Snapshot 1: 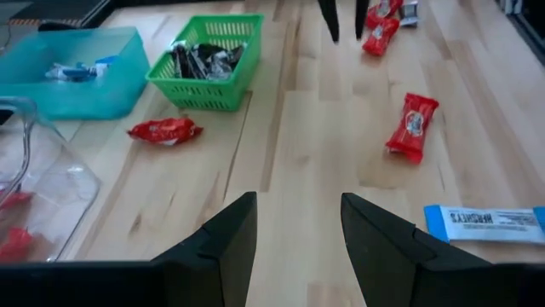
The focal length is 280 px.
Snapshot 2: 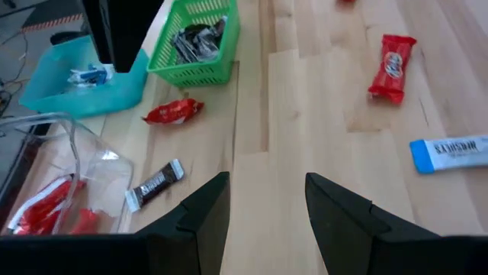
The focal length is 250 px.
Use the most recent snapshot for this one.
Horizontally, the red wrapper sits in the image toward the right.
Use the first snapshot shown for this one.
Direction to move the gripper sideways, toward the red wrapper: right.
